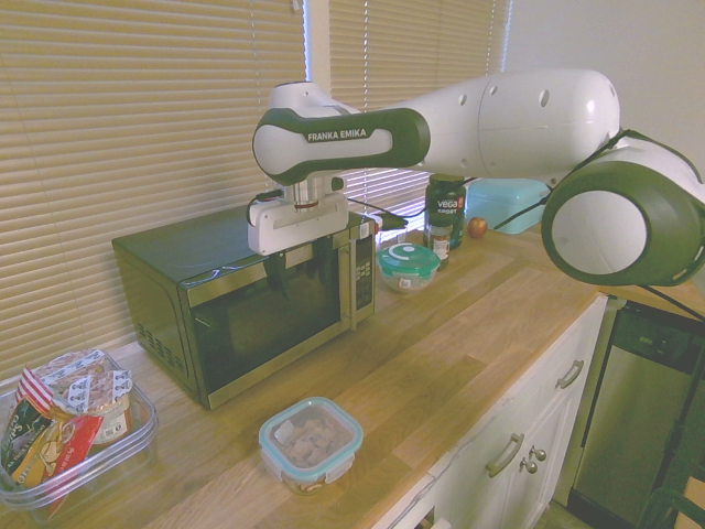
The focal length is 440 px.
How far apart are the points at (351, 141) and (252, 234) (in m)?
0.267
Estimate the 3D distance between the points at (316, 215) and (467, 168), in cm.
34.1
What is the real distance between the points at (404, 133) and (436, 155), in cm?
4.2
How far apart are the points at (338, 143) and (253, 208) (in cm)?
22.8
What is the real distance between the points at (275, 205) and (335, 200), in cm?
12.4
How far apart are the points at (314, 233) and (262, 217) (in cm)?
11.4
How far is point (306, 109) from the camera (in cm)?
58.4
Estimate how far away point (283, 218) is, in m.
0.714
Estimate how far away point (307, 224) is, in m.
0.751
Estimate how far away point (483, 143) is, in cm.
44.9
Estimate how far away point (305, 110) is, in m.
0.578
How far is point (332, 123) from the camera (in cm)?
50.5
